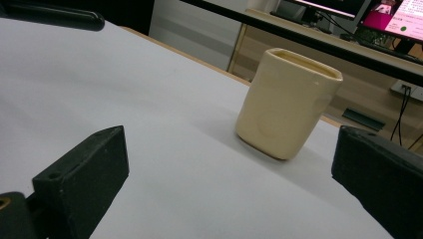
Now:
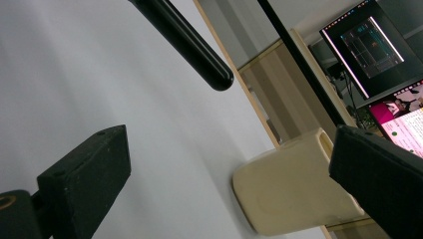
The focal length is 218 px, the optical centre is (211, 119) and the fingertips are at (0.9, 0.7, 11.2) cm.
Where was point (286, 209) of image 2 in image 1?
[285, 122]
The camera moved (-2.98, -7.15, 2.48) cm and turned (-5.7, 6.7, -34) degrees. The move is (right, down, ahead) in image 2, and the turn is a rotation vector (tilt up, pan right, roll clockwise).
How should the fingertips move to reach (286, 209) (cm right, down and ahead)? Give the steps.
Match in image 1: (285, 122)
Lens distortion: small
Without the rotation = (285, 122) rotated by (5.7, -6.7, 34) degrees = (251, 134)
Shift in y = 134 - 209 = -75 px
Pixels from centre = 134 - 119 = 15 px
Depth = (focal length * move down - pixels from centre * move ahead) / shift = (218 * (-7.15) - 15 * 2.48) / (-75) = (-1558.7 - 37.2) / (-75) = -1595.9 / (-75) = 21.3 cm
Right of the camera ≈ 7.5 cm
Down from the camera ≈ 8.9 cm
Offset = (right, down, depth) - fingertips = (7.5, 8.9, 21.3) - (0.9, 0.7, 11.2) = (6.6, 8.2, 10.1) cm
Between the fingers? no
